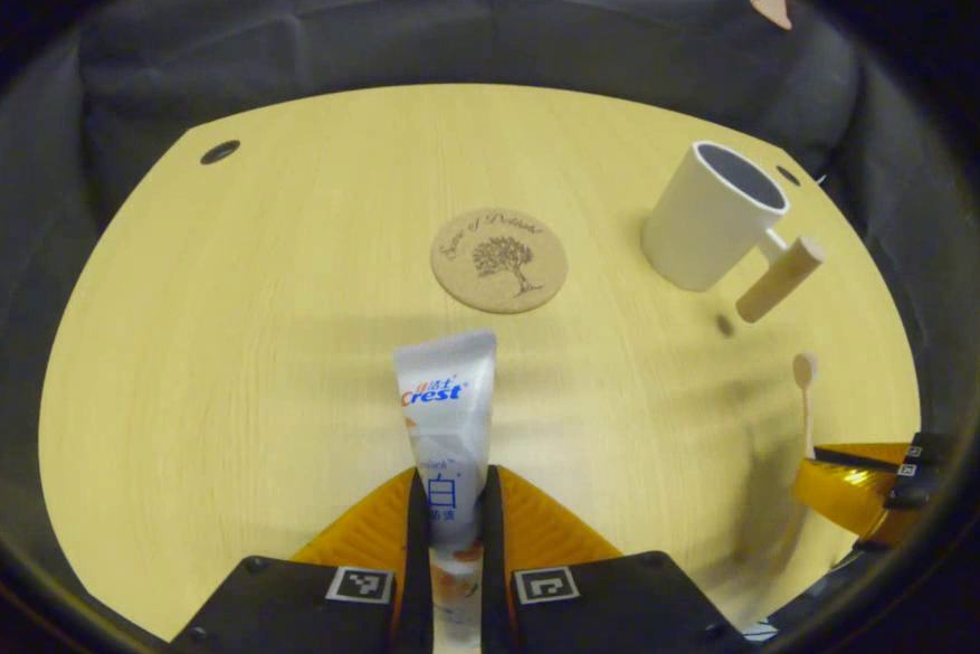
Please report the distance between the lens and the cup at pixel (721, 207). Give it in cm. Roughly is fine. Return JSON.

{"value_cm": 17}

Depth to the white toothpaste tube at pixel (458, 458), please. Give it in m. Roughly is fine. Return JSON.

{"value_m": 0.12}

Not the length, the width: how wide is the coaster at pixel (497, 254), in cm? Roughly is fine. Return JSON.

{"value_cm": 10}

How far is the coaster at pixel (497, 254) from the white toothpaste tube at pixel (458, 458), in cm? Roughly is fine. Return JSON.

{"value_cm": 18}

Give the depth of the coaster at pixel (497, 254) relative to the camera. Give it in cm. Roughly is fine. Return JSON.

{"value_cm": 26}

